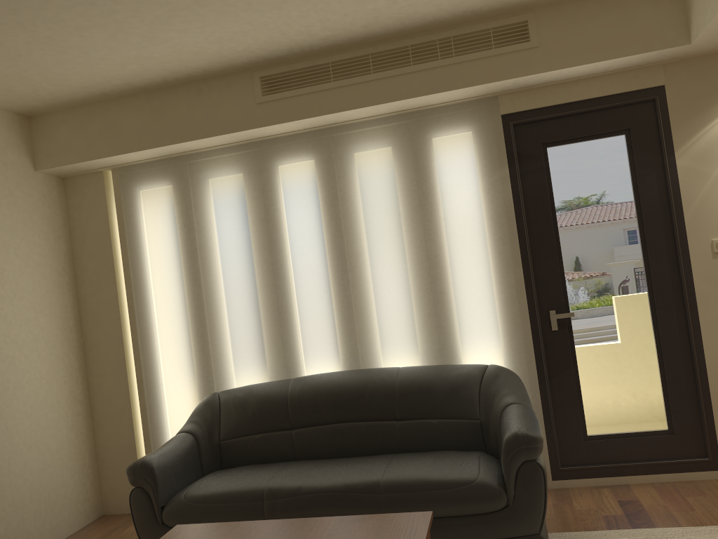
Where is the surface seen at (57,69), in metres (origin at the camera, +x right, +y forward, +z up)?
(-1.83, 3.76, 1.21)

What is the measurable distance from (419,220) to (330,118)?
902 millimetres

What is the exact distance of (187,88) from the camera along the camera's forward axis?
4265mm

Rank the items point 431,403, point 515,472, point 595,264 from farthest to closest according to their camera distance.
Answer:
point 595,264 > point 431,403 > point 515,472

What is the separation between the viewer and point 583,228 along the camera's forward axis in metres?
4.06

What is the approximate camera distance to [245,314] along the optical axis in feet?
14.7

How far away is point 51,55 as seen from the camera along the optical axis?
11.6 ft

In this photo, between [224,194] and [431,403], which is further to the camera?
[224,194]

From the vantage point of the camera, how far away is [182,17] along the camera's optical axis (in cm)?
331

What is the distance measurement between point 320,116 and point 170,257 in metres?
1.55

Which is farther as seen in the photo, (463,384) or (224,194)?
(224,194)

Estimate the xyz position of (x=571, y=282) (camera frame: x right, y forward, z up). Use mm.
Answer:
(1394, 4072, -85)

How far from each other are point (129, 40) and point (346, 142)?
151 centimetres

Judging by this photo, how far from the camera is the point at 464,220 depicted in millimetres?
4143

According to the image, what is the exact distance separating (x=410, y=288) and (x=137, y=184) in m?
2.19

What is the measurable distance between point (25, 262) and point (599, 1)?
13.4 ft

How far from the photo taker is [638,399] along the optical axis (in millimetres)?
3983

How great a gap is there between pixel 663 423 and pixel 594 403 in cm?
43

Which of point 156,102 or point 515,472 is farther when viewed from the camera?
point 156,102

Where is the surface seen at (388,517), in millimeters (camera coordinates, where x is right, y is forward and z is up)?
(125, 2615, -1042)

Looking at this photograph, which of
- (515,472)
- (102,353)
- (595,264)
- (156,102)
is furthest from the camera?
(102,353)

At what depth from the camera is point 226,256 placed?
4500 mm

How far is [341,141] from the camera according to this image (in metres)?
4.33
